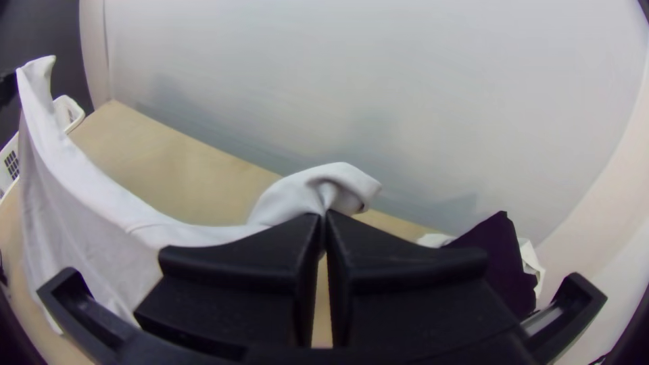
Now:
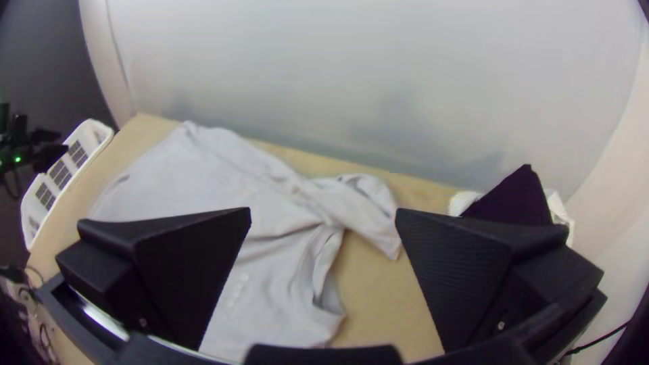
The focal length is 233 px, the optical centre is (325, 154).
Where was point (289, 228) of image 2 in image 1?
hidden
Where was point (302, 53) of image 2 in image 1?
[283, 66]
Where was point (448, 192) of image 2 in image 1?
[416, 232]
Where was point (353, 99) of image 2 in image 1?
[328, 122]
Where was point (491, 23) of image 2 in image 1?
[486, 61]
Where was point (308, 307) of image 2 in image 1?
hidden
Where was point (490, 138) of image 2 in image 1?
[466, 180]
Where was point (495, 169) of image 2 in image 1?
[467, 210]
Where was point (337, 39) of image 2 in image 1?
[322, 56]
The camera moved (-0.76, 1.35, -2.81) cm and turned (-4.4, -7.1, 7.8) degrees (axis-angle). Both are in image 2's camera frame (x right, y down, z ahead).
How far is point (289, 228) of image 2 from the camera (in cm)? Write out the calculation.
Match in image 1: hidden, so can't triangulate
Depth ≈ 35.5 cm
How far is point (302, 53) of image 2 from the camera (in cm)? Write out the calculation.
Match in image 1: (283, 66)
Lens distortion: too large to triangulate
Depth ≈ 47.5 cm
